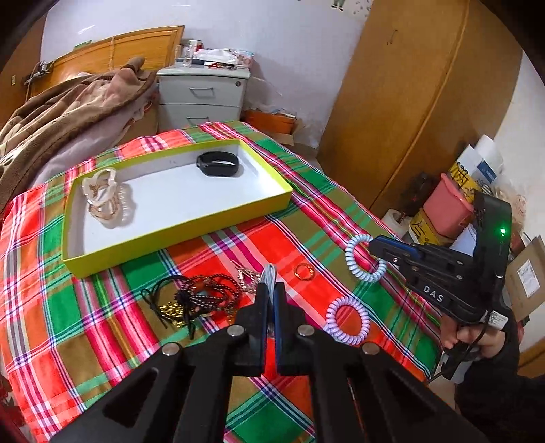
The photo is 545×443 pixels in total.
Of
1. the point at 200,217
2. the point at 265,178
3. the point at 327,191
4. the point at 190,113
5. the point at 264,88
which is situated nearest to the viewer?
the point at 200,217

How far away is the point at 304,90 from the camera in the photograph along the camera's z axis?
112.2 centimetres

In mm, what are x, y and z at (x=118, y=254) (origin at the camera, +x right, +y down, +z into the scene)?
(-143, 18, 162)

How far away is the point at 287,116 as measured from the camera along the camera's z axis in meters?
1.100

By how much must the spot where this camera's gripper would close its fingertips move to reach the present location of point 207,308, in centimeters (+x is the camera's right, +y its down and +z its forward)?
(-5.2, 2.7, 3.4)

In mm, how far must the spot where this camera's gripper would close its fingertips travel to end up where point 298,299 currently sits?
86

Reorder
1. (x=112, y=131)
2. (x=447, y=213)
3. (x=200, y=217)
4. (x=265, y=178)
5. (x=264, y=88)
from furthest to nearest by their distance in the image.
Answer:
(x=264, y=88), (x=447, y=213), (x=112, y=131), (x=265, y=178), (x=200, y=217)

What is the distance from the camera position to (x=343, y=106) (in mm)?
1067

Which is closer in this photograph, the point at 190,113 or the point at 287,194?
the point at 287,194

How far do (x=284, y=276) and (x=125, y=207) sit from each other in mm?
214

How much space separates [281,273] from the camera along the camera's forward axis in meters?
0.219

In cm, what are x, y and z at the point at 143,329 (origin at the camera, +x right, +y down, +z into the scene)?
(-10.9, 8.2, 14.5)

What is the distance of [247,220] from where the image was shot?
25.3 centimetres

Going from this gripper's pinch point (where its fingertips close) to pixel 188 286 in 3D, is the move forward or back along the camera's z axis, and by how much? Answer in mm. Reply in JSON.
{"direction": "forward", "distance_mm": 43}

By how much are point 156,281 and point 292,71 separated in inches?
54.42

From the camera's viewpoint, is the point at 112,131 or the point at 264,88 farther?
the point at 264,88

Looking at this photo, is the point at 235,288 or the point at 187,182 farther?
the point at 187,182

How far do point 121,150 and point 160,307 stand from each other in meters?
0.308

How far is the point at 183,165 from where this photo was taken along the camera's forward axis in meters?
0.297

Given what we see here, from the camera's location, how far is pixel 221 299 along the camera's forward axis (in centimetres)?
18.0

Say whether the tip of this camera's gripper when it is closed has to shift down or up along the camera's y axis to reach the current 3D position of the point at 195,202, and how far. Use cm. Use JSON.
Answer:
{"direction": "up", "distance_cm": 7.6}

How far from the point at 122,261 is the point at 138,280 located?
27 millimetres

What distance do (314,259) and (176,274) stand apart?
15.3cm

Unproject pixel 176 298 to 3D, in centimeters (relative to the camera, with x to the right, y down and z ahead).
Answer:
(-7.8, 5.4, 15.9)

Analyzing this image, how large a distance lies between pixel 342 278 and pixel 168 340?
197mm

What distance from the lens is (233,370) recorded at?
6.0 cm

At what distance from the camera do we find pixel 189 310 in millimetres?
157
